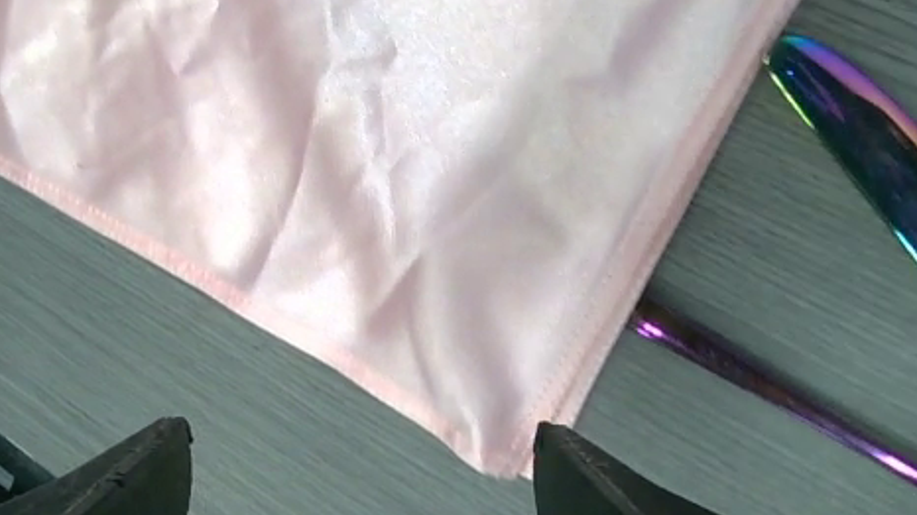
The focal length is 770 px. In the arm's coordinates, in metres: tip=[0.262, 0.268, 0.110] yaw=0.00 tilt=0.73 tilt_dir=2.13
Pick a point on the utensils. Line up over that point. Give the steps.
Utensils: at (892, 170)
Where the gripper would land: (498, 327)
Offset right in the image ≈ 0.093 m
Offset up in the image ≈ 0.050 m
Image right, in the arm's axes = (cos(yaw), sin(yaw)) = (cos(0.00), sin(0.00)) = (1.000, 0.000)
Image up, in the arm's axes = (-sin(yaw), cos(yaw)) = (0.000, 1.000)
Move = offset right * image right + offset up * image up = 0.093 * (1.000, 0.000) + 0.050 * (0.000, 1.000) = (0.093, 0.050) m
Target = tip + move = (0.262, 0.268) + (0.093, 0.050) = (0.355, 0.318) m
Length of the move = sqrt(0.093^2 + 0.050^2) = 0.106 m
Lined up before the move (within 0.02 m)? 0.106 >= 0.02, so no
